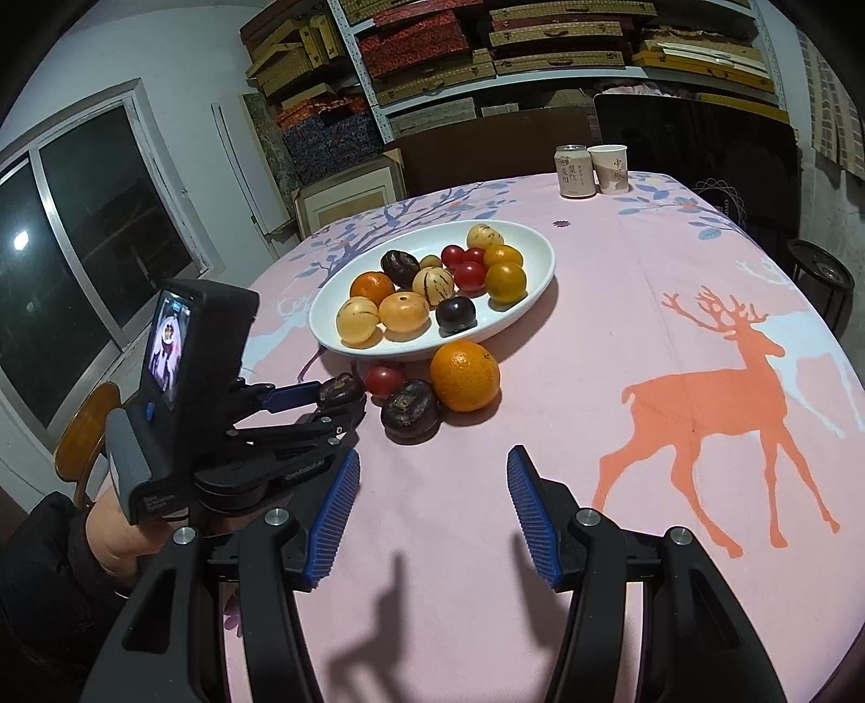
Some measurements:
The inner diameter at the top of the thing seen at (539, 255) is 248 millimetres.
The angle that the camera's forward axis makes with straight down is 52 deg.
